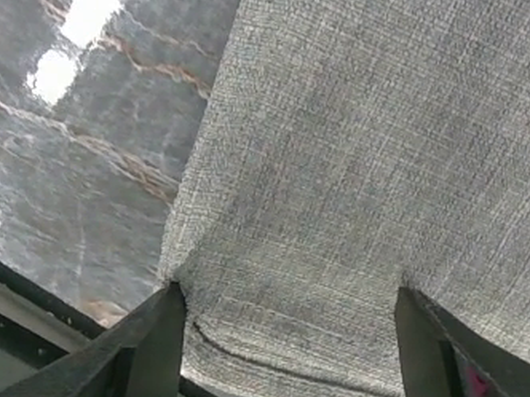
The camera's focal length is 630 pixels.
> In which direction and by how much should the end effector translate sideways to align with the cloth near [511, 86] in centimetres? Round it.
5 to the right
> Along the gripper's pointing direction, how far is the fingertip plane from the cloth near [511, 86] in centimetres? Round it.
2
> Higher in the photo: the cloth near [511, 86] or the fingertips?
the cloth near [511, 86]
